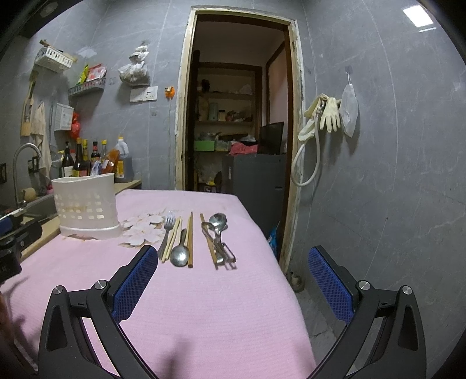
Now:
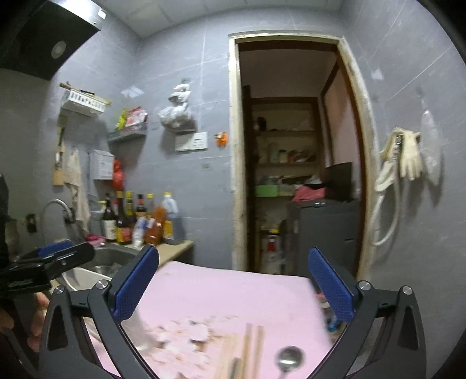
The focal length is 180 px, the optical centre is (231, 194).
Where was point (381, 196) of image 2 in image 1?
[303, 144]
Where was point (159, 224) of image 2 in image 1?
[112, 164]
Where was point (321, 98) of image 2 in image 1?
[265, 68]
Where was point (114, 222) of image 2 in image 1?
[72, 167]
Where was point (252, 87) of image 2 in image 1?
[201, 53]
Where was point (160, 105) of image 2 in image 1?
[119, 63]
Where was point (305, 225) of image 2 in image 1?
[238, 171]
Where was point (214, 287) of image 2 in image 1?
[163, 198]
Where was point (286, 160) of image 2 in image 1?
[224, 119]
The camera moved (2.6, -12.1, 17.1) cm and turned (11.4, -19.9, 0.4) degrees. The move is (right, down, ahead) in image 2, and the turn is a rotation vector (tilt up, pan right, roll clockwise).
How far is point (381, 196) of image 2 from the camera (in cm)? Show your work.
In image 1: (303, 144)
Lens distortion: too large to triangulate
Depth by eye ~ 58.4 cm
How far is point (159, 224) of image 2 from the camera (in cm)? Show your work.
In image 1: (112, 164)
Lens distortion: too large to triangulate
Depth by eye ~ 79.0 cm
